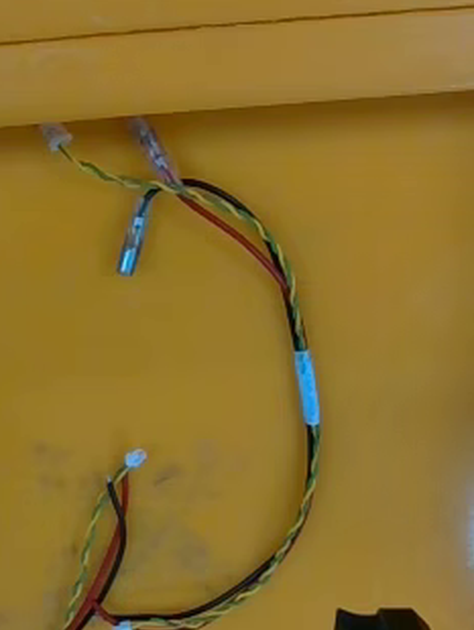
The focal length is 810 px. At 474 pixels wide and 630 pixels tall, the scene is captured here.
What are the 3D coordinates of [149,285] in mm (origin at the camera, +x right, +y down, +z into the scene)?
(-25, -8, 225)

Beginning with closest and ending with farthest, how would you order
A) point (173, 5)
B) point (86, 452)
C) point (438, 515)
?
point (173, 5) → point (86, 452) → point (438, 515)

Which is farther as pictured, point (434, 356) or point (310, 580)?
point (310, 580)

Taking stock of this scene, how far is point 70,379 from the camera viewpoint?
232 millimetres

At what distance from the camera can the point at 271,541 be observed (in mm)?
258

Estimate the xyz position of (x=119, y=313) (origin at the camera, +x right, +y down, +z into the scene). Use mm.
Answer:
(-34, 0, 227)

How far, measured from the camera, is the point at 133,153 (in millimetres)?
211

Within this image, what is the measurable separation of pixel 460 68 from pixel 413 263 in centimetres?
8.8

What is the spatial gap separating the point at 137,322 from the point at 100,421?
0.033 meters

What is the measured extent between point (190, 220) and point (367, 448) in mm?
89

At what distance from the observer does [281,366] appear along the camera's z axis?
0.782 feet

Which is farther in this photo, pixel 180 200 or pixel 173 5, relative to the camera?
pixel 180 200

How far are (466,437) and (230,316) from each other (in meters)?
0.083

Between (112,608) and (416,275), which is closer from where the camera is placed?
(416,275)

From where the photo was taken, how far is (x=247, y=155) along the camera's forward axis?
0.216m

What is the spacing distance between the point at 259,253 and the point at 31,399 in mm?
78

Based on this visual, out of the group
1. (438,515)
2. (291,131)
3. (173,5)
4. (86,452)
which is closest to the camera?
(173,5)

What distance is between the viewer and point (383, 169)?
222 millimetres

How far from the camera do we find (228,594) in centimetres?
26.3

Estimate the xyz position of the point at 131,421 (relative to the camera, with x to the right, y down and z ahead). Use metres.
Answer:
(-0.031, 0.031, 0.239)

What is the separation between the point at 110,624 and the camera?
262 mm

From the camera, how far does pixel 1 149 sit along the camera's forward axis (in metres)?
0.207
